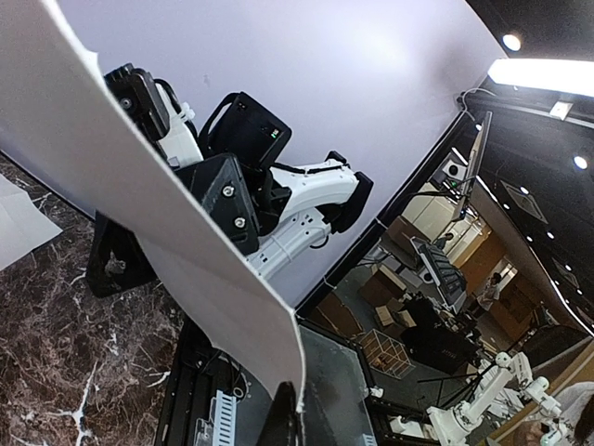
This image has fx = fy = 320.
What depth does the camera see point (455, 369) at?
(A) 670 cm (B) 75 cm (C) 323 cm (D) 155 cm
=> (C) 323 cm
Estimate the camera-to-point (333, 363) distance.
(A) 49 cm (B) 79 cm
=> (B) 79 cm
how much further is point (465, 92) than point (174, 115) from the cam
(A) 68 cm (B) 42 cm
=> (B) 42 cm
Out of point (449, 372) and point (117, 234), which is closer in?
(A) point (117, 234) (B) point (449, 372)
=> (A) point (117, 234)
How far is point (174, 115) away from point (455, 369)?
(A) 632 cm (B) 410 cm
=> (B) 410 cm
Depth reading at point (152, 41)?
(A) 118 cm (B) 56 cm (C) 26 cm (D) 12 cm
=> (B) 56 cm
